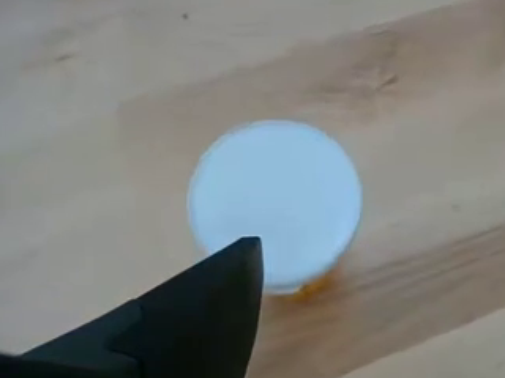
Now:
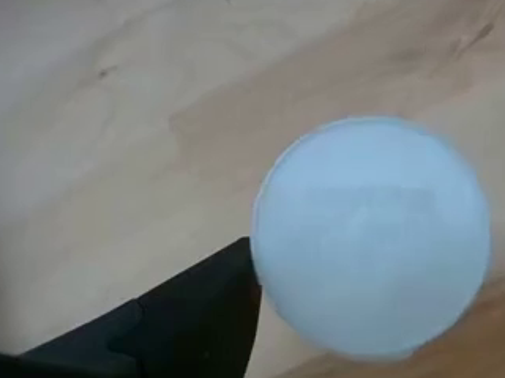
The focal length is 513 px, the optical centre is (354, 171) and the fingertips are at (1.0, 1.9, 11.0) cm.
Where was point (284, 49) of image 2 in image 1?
[227, 67]
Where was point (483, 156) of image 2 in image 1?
[375, 174]
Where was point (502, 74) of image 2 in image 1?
[399, 115]
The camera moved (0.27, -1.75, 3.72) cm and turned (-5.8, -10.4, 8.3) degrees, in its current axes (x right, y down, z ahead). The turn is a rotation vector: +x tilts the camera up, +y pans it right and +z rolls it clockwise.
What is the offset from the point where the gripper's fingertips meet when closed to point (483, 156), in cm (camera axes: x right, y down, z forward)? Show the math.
Same point in image 1: (375, 174)
Lens distortion: small
Corrected for the turn = (375, 174) rotated by (5.8, 10.4, -8.3) degrees = (466, 111)
Parallax in y = 111 − 156 = -45 px
Pixels from centre = 111 − 171 = -60 px
Depth = (focal length × move down − pixels from centre × move ahead) ÷ parallax = (513 × (-1.75) − (-60) × 3.72) ÷ (-45) = (-897.75 − (-223.2)) ÷ (-45) = -674.55 ÷ (-45) = 15.0 cm
Right of the camera = (x − centre x) × depth ÷ focal length = (483 − 354) × 15.0 ÷ 513 = 3.8 cm
Down from the camera = (y − centre y) × depth ÷ focal length = (156 − 171) × 15.0 ÷ 513 = -0.4 cm
From the fingertips = (right, down, depth) − fingertips = (3.8, -0.4, 15.0) − (1.0, 1.9, 11.0) = (2.8, -2.3, 4.0) cm
Is that point where the fingertips would close? no
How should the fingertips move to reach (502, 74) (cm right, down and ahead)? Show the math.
Same point in image 1: (399, 115)
Lens distortion: small
Corrected for the turn = (399, 115) rotated by (5.8, 10.4, -8.3) degrees = (484, 46)
Parallax in y = 46 − 74 = -28 px
Pixels from centre = 46 − 171 = -125 px
Depth = (focal length × move down − pixels from centre × move ahead) ÷ parallax = (513 × (-1.75) − (-125) × 3.72) ÷ (-28) = (-897.75 − (-465)) ÷ (-28) = -432.75 ÷ (-28) = 15.5 cm
Right of the camera = (x − centre x) × depth ÷ focal length = (502 − 354) × 15.5 ÷ 513 = 4.5 cm
Down from the camera = (y − centre y) × depth ÷ focal length = (74 − 171) × 15.5 ÷ 513 = -2.9 cm
From the fingertips = (right, down, depth) − fingertips = (4.5, -2.9, 15.5) − (1.0, 1.9, 11.0) = (3.5, -4.8, 4.5) cm
Is that point where the fingertips would close? no
